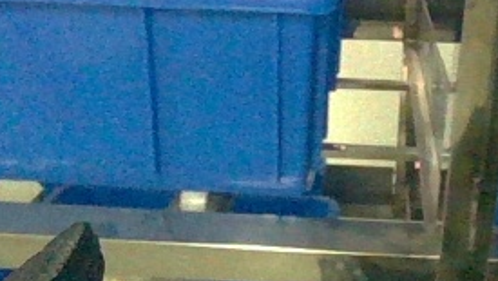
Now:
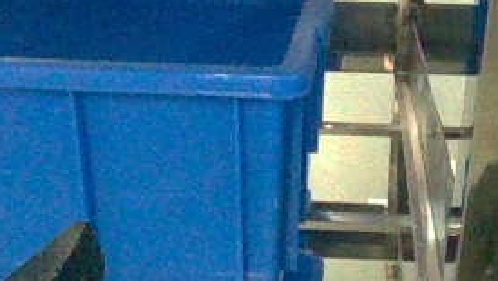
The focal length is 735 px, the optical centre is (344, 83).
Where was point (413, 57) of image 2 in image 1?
[420, 25]
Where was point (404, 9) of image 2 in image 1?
out of view
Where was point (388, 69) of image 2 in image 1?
[398, 38]
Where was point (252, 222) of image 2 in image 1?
[286, 121]
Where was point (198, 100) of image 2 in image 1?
[244, 16]
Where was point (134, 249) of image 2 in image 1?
[188, 144]
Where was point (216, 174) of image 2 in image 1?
[257, 79]
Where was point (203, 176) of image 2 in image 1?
[247, 81]
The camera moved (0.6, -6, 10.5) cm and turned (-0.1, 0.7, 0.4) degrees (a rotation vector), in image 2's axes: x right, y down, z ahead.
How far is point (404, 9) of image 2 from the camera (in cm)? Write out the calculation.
In image 1: out of view, so can't triangulate
Depth by eye ≈ 111.4 cm
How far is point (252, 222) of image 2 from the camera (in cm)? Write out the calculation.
In image 1: (286, 121)
Lens distortion: small
With the camera's turn undone = (286, 121) rotated by (0.1, -0.7, -0.4) degrees = (277, 120)
Disparity in y = 120 - 222 = -102 px
Pixels from centre = 120 - 83 = 37 px
Depth = (focal length * move down - pixels from centre * move ahead) / disparity = (735 * (-6) - 37 * 10.5) / (-102) = (-4410 - 388.5) / (-102) = -4798.5 / (-102) = 47.0 cm
